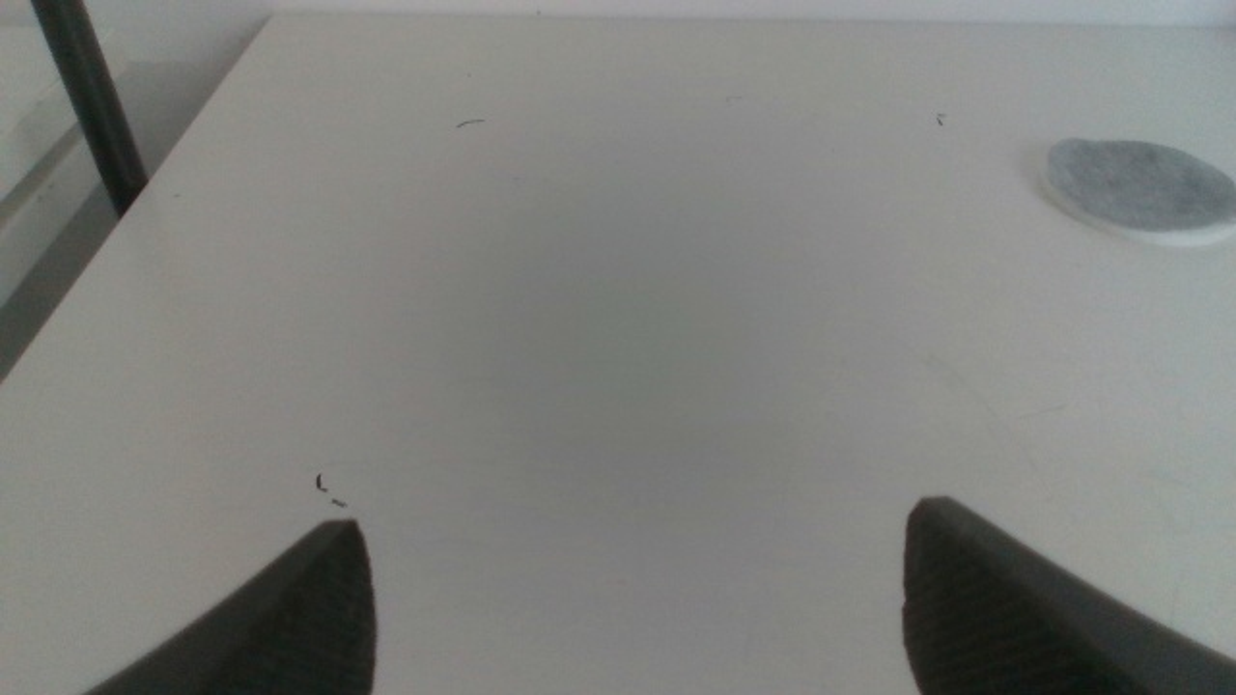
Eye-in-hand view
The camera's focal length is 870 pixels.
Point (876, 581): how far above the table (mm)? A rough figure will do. around 0 millimeters
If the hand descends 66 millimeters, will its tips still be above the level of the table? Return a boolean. true
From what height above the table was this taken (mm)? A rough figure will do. around 213 millimeters
